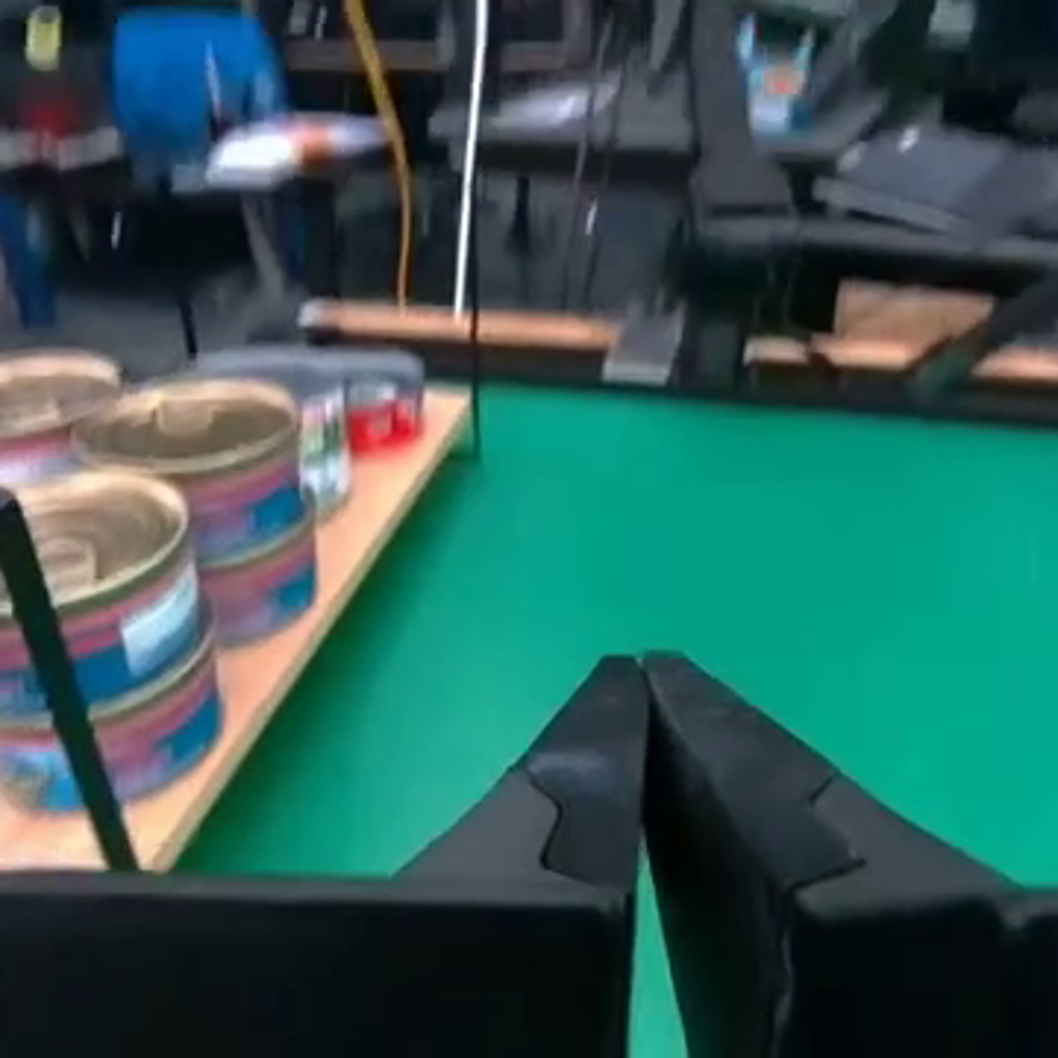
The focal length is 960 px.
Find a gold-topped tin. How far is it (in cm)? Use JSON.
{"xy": [192, 427], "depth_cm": 37.5}
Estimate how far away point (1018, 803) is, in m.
0.374
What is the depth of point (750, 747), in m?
0.082
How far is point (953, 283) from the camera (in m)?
0.933
